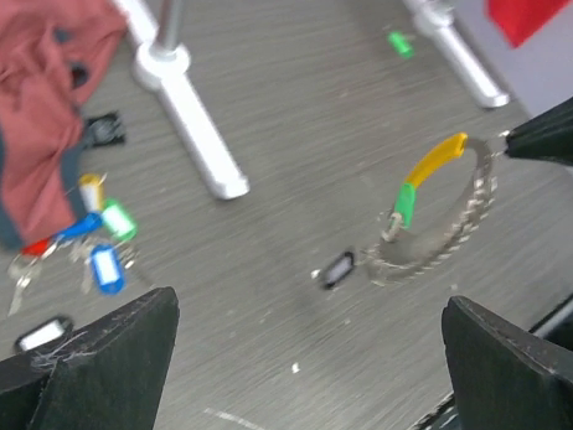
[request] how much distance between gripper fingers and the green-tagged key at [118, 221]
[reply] ~37.7 cm
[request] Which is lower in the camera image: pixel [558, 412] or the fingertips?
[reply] pixel [558, 412]
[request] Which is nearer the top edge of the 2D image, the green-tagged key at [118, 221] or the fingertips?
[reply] the green-tagged key at [118, 221]
